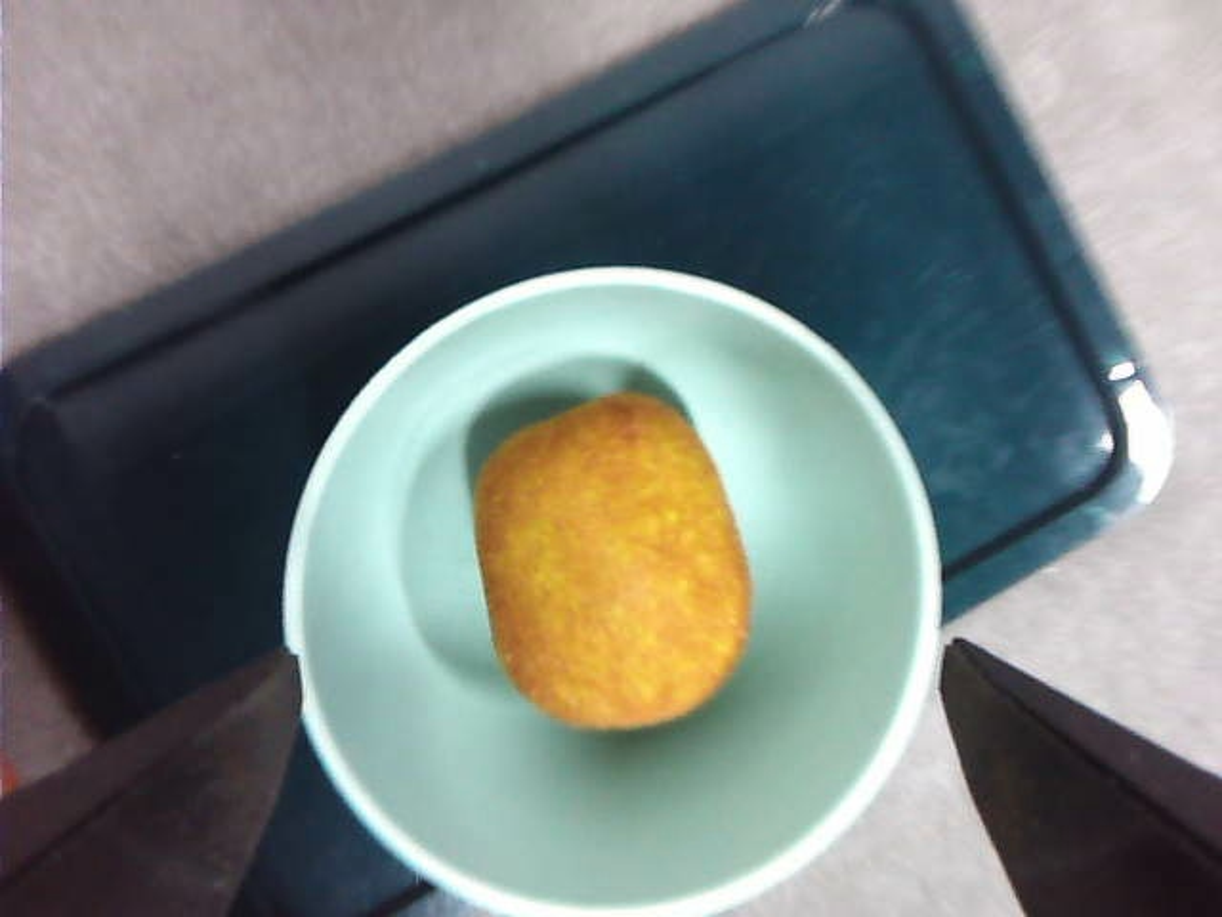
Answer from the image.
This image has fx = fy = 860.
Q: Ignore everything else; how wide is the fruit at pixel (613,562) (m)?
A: 0.056 meters
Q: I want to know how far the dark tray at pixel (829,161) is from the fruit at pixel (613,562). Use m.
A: 0.125 meters
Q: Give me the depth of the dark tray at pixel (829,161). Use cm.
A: 22.9 centimeters
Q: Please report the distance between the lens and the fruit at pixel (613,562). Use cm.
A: 17.8 centimeters
